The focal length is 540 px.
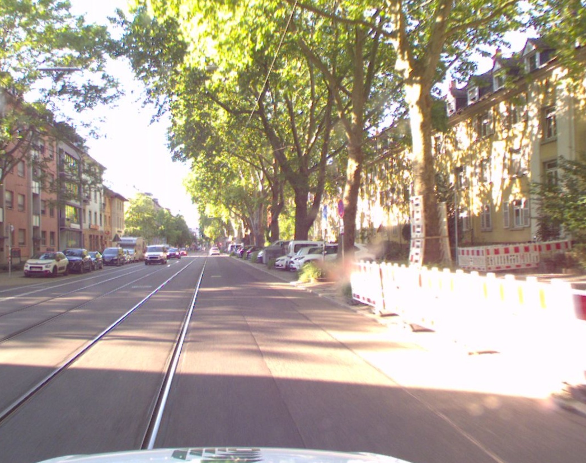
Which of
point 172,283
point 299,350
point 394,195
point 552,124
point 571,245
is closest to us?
point 299,350

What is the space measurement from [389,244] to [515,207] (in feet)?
50.8

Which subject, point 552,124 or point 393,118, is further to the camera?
point 552,124

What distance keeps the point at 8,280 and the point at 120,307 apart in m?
15.9

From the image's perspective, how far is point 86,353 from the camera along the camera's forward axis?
24.4ft

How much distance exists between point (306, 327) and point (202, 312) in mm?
3086

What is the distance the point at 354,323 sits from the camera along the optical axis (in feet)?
36.3

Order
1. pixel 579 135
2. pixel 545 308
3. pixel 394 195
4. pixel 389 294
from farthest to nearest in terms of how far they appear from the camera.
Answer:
pixel 394 195 > pixel 579 135 > pixel 389 294 > pixel 545 308

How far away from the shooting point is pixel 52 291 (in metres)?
18.9

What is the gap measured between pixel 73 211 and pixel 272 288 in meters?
46.8

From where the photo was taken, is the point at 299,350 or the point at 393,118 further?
the point at 393,118

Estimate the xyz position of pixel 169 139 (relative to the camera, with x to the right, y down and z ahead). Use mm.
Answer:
(-11143, -7944, 46609)

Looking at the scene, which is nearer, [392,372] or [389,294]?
[392,372]

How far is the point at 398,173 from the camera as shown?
174 ft

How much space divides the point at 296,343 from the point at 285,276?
1974 cm

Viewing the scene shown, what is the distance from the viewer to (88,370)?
6.42m

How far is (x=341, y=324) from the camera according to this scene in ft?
35.9

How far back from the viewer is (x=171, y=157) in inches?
1806

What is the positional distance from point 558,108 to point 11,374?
96.7 ft

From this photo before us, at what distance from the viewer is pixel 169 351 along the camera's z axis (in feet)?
25.3

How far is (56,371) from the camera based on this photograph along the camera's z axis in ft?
21.2

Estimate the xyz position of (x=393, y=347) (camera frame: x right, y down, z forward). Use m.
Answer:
(1.43, 1.74, 8.51)

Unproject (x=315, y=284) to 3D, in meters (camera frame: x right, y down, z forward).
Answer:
(0.67, 2.06, 21.71)
